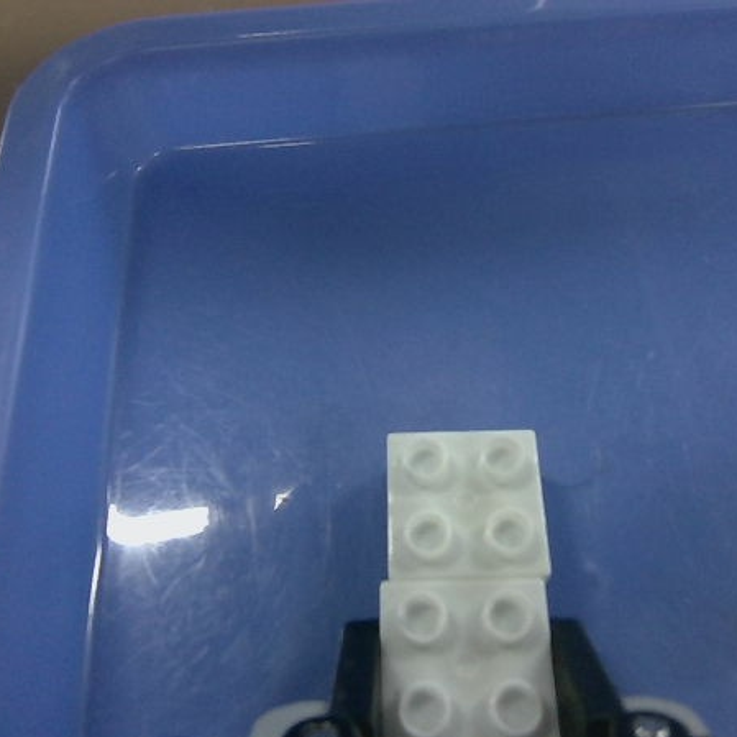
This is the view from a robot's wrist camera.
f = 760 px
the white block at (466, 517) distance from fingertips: 1.3in
